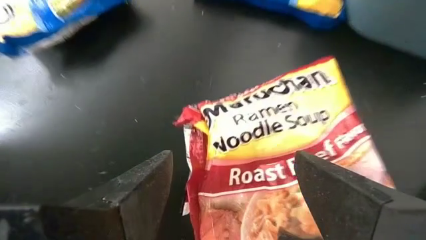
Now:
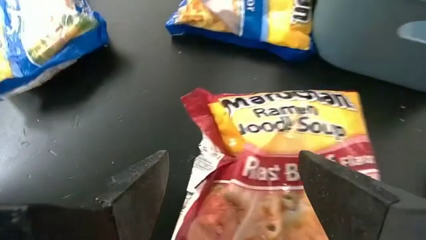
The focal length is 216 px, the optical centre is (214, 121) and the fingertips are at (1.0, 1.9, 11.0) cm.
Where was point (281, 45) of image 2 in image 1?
[309, 11]
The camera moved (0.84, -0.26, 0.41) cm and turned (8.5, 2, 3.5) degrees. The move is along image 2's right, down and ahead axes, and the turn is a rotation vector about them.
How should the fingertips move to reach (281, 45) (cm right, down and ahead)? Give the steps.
Same point in image 1: (309, 11)
Lens distortion: small
With the camera's turn undone = (309, 11) rotated by (-8.5, -2, -3.5) degrees = (289, 45)
Disparity in x = 289 - 281 = 8 px, too small to triangulate
Depth by eye ≈ 16.4 cm
Right of the camera = (x - centre x) × depth / focal length = (281 - 214) × 16.4 / 216 = 5.1 cm
Down from the camera = (y - centre y) × depth / focal length = (45 - 121) × 16.4 / 216 = -5.8 cm
From the fingertips = (right, down, depth) - fingertips = (5.1, -5.8, 16.4) - (1.0, 1.9, 11.0) = (4.1, -7.7, 5.4) cm
Between the fingers? no
